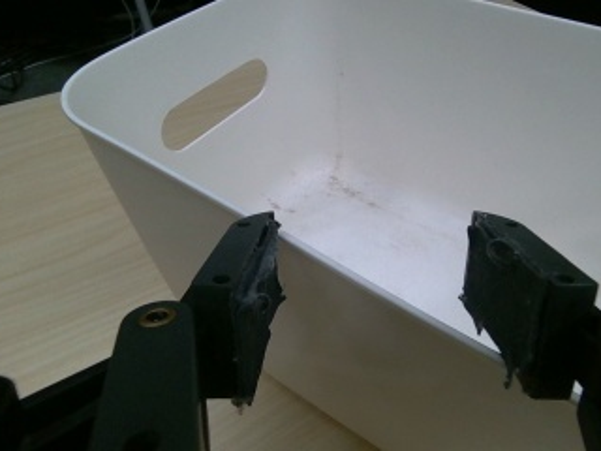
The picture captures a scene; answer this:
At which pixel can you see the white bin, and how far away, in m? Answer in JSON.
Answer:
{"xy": [393, 123], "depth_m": 0.284}

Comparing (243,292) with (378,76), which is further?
(378,76)

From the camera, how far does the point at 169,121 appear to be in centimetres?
40.6

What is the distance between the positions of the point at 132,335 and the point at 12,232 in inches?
12.34

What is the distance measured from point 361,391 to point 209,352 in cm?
10.3

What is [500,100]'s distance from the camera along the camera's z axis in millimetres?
231

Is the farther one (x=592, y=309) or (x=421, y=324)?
(x=421, y=324)

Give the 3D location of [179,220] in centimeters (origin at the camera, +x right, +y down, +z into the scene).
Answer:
(-4.7, -0.2, 16.4)

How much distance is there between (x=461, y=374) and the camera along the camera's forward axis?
91 millimetres

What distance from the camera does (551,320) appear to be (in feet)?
0.221

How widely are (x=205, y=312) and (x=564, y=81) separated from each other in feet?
0.739

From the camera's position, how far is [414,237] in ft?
0.930

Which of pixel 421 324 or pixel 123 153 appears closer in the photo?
pixel 421 324

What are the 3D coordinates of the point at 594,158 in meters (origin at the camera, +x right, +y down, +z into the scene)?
(0.166, -0.038, 0.214)

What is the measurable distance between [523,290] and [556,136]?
7.58 inches

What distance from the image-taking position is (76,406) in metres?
0.067

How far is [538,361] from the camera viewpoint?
70 millimetres

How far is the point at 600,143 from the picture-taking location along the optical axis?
0.685 feet
